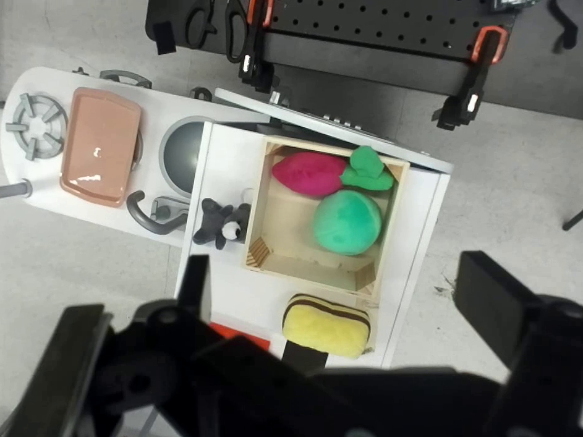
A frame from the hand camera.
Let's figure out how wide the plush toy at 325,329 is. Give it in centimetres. My estimate is 5.4cm.
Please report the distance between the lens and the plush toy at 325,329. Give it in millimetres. I'd say 457mm.
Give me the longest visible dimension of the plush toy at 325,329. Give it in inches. Probably 3.5in.
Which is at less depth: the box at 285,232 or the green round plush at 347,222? Should be the green round plush.
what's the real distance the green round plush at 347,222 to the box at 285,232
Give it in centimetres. Roughly 9.7cm.
